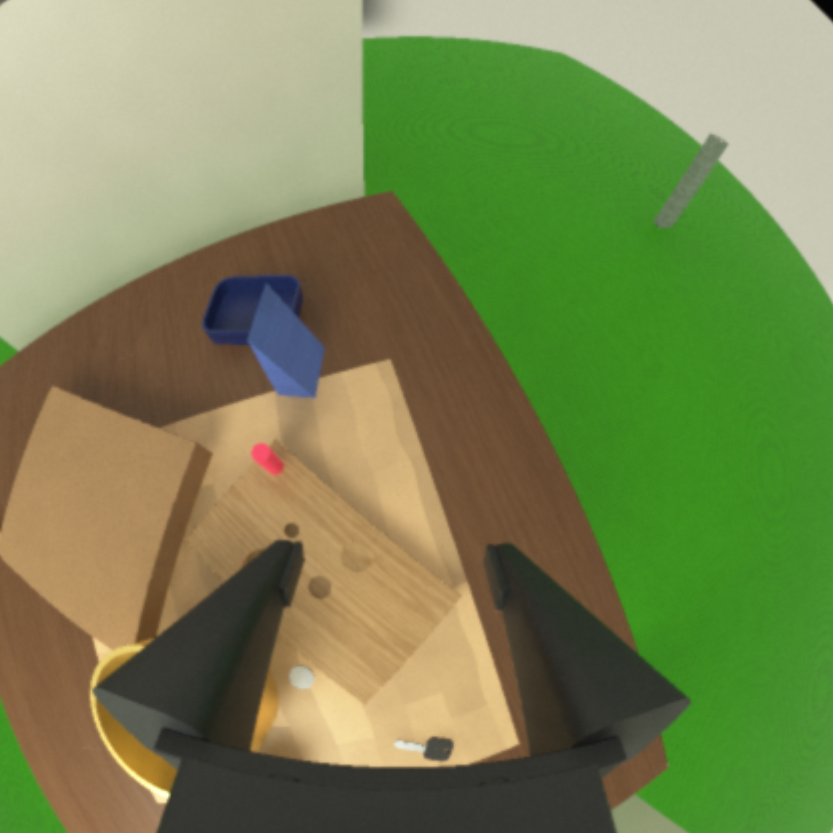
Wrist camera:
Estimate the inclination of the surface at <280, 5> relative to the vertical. 0°
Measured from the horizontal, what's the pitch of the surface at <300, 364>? 69°
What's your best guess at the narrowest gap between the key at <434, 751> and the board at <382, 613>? 4.3 cm
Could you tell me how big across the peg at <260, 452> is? 1.3 cm
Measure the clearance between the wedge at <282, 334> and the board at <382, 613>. 4.1 cm
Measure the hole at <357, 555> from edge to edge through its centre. 2.3 cm
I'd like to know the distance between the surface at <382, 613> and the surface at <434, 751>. 12.6 cm
